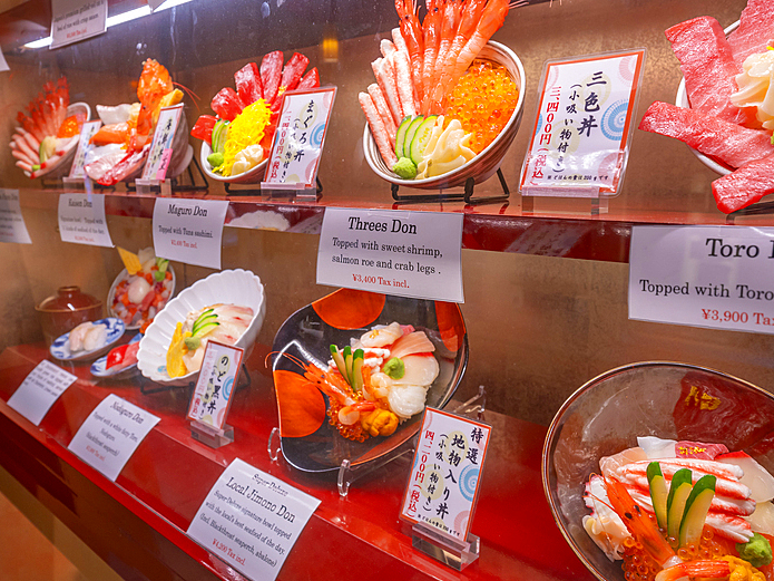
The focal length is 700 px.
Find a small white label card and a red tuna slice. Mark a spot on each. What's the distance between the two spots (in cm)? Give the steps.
Small white label card: pixel (584, 125), depth ≈ 54.9 cm
Red tuna slice: pixel (708, 134), depth ≈ 51.9 cm
Difference in the image plane ≈ 8.5 cm
Depth difference = 54.9 - 51.9 = 3.0 cm
Total distance = √(difference in the image plane² + depth difference²) = √(8.5² + 3.0²) = 9.0 cm
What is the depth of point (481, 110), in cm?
66.1
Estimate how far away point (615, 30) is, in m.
0.68
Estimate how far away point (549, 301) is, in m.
0.76
